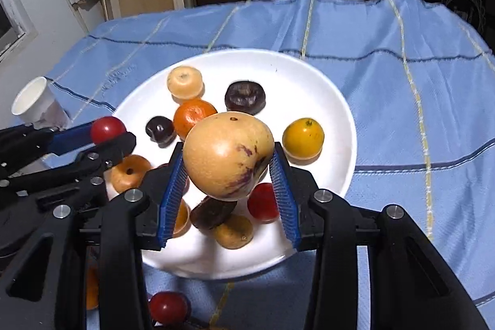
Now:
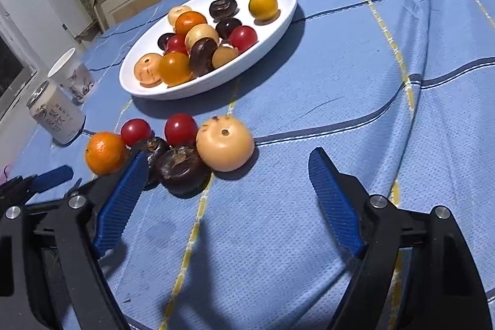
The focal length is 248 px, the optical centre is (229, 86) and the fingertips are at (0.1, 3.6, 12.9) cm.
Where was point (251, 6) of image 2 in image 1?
[288, 141]
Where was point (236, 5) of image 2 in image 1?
[263, 98]
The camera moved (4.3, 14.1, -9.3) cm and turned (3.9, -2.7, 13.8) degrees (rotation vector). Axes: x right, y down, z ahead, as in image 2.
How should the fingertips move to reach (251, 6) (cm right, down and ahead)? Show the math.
Same point in image 1: (288, 141)
Lens distortion: small
Corrected for the turn = (288, 141) rotated by (-3.9, 2.7, -13.8) degrees = (315, 142)
Disparity in y = 142 - 6 = 136 px
Pixels from centre = 142 - 86 = 56 px
Depth = (focal length × move down - pixels from centre × move ahead) / disparity = (248 × 14.1 - 56 × (-9.3)) / 136 = (3496.8 - (-520.8)) / 136 = 4017.6 / 136 = 29.5 cm
Right of the camera ≈ 2.8 cm
Down from the camera ≈ -9.9 cm
Offset = (right, down, depth) - fingertips = (2.8, -9.9, 29.5) - (0.1, 3.6, 12.9) = (2.7, -13.5, 16.6) cm
Would the fingertips close on that exact spot? no
